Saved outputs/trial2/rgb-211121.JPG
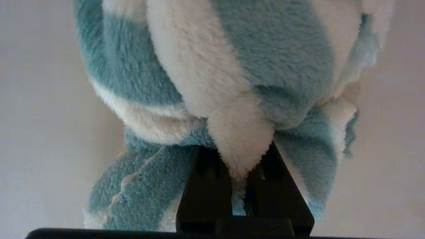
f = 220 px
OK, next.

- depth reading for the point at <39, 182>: 169 millimeters.
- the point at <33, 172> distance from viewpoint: 167 millimeters.
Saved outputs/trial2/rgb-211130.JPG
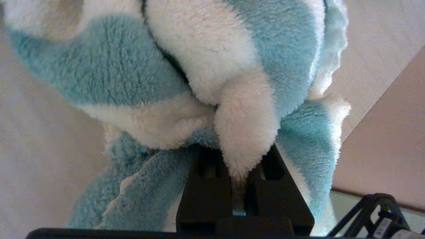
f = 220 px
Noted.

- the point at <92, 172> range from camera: 166 millimeters.
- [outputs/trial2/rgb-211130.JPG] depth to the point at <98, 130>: 172 millimeters.
